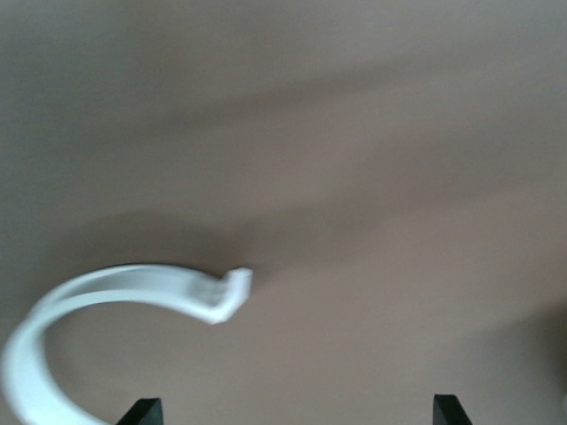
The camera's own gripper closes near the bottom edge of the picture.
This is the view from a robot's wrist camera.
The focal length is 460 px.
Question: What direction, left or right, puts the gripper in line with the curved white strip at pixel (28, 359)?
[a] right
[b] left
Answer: b

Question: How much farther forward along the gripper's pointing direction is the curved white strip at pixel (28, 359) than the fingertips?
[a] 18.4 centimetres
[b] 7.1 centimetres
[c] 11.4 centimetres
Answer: c

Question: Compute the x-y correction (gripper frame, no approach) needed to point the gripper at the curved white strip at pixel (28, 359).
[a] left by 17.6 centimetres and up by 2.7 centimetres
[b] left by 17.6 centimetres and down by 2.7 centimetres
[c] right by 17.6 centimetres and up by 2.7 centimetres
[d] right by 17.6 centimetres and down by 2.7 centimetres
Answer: b

